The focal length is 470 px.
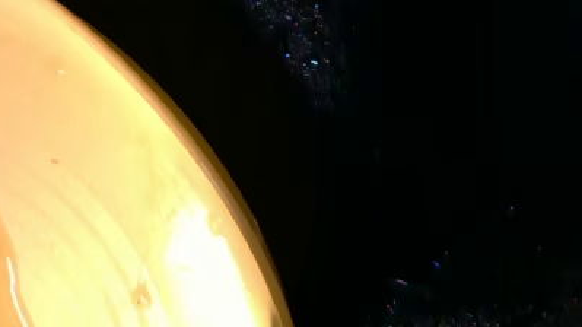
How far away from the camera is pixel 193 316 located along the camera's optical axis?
0.097 metres

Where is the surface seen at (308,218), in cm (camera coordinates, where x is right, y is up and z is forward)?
(0.3, -1.0, 8.8)

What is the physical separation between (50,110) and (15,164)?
0.016 m

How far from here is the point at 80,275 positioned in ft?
0.339

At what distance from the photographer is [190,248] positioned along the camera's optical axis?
9.4 cm

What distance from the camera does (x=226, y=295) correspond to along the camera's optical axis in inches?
3.70

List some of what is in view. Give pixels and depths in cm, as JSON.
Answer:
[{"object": "tray floor", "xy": [524, 224], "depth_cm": 7.9}]

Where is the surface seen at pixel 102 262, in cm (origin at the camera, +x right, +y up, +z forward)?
(-4.1, -2.1, 10.1)

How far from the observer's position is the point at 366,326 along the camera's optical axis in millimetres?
91

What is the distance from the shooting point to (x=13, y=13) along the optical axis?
9.1cm

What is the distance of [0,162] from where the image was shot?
0.333 feet

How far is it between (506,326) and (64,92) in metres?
0.096

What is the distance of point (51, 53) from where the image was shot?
3.64 inches

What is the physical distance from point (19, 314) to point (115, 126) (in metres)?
0.056

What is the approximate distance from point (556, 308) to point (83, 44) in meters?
0.099
